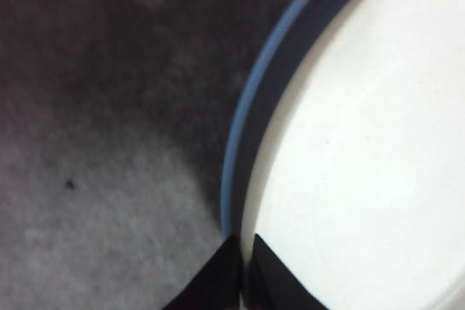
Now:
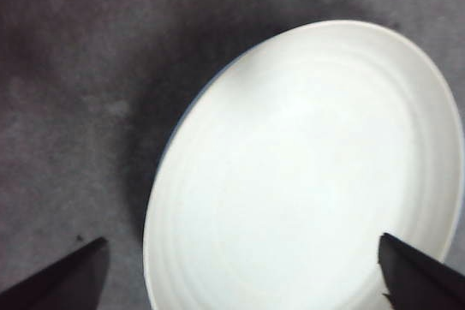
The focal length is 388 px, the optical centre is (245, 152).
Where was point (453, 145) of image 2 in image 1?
out of view
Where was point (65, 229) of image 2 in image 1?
[51, 168]
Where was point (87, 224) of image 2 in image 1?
[84, 166]
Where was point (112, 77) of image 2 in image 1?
out of view
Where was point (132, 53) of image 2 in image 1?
out of view
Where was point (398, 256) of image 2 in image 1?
on the gripper
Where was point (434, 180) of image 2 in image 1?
out of view
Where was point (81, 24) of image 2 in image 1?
out of view
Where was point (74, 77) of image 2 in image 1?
out of view
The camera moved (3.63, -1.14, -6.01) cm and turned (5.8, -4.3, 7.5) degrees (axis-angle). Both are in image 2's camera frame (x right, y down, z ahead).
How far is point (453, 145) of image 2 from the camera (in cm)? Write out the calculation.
Same point in image 1: out of view, so can't triangulate
Depth: about 24.6 cm
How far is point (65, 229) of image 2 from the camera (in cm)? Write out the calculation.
Same point in image 1: (51, 168)
Lens distortion: small
Corrected for the turn = (51, 168) rotated by (-5.8, 4.3, -7.5) degrees = (90, 229)
Shift in x = 90 - 65 = 25 px
Pixels from centre = 90 - 245 = -155 px
Depth = (focal length * move right - pixels from centre * move ahead) / shift = (388 * 3.63 - (-155) * (-6.01)) / 25 = (1408.44 - 931.55) / 25 = 476.89 / 25 = 19.1 cm
